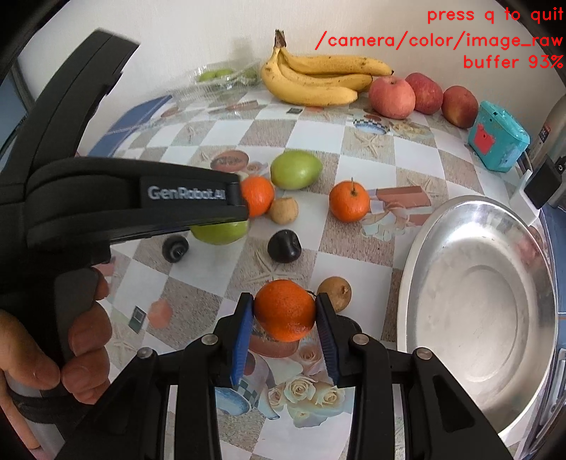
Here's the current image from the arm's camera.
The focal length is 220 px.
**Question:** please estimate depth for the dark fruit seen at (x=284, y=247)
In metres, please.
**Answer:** about 0.171 m

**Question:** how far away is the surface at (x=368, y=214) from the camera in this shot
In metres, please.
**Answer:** about 0.192 m

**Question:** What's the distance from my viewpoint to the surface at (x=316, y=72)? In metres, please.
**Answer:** about 0.282 m

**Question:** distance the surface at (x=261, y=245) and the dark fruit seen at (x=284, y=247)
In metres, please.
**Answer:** about 0.031 m

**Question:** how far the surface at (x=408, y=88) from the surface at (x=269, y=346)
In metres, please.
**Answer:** about 0.356 m

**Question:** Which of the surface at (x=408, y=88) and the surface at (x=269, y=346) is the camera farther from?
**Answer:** the surface at (x=408, y=88)

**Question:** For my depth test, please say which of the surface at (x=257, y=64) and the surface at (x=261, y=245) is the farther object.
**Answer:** the surface at (x=257, y=64)

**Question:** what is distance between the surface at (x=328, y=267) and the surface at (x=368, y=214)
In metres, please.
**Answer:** about 0.066 m

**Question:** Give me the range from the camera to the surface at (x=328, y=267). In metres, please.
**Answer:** about 0.176 m

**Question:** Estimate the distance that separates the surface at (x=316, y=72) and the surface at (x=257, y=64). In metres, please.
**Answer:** about 0.129 m

